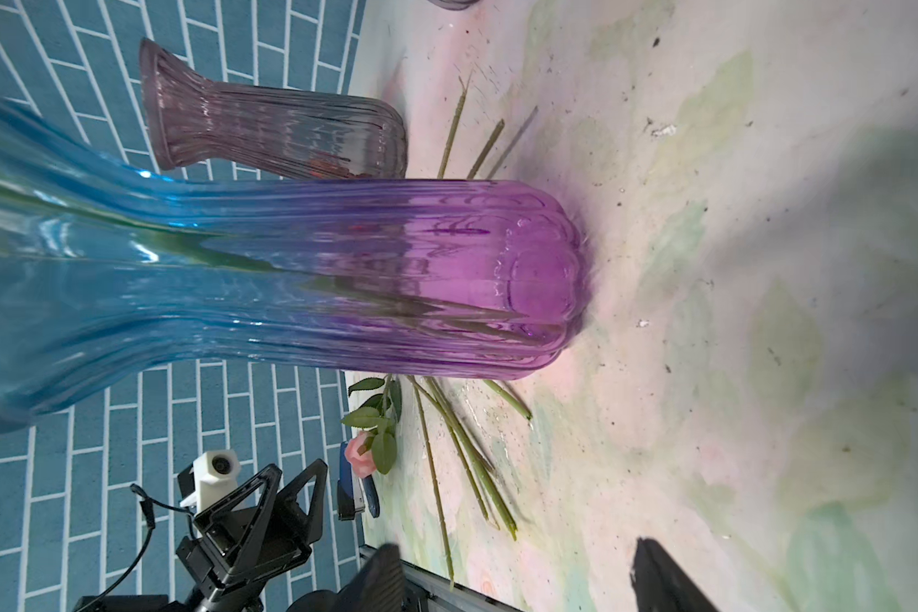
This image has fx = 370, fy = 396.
[request] How much must you move, and which ways, to put your fingers on the vase at (316,275), in m?
[reply] left: 0.079, up: 0.042 and forward: 0.090
